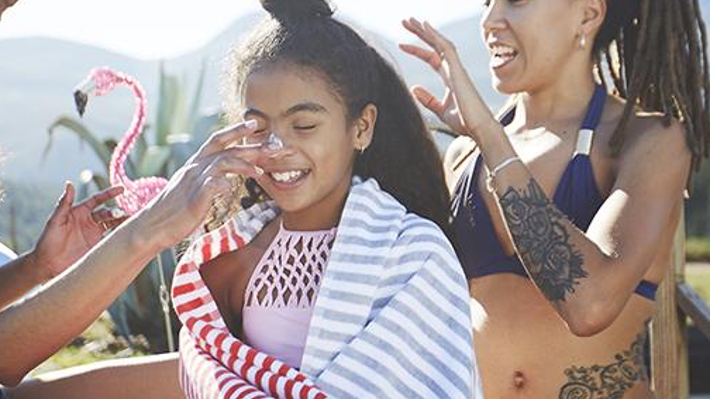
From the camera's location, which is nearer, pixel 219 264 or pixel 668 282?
pixel 219 264

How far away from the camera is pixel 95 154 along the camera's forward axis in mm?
7301

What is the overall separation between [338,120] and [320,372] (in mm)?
534

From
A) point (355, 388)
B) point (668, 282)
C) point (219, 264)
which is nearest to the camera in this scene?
point (355, 388)

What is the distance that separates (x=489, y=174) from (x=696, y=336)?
8046 mm

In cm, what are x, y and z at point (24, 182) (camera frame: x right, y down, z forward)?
(-251, -13, 950)

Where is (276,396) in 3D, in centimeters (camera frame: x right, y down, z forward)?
(-14, 34, 218)

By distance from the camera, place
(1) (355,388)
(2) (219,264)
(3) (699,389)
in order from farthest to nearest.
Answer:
(3) (699,389)
(2) (219,264)
(1) (355,388)

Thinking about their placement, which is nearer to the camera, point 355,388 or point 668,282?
point 355,388

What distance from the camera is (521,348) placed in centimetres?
263

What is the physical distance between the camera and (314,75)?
2.43 meters

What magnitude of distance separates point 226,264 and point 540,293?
665 millimetres

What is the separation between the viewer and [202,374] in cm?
230

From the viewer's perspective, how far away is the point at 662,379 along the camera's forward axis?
324cm

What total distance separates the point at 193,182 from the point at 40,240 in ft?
2.73

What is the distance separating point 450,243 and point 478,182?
1.12ft

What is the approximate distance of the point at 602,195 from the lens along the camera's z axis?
261 centimetres

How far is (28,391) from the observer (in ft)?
9.98

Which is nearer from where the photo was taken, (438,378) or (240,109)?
(438,378)

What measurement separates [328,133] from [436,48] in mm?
275

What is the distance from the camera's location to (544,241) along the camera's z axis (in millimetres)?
2411

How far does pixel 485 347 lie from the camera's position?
267 cm

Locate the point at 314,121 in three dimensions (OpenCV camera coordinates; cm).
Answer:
(-8, -15, 243)
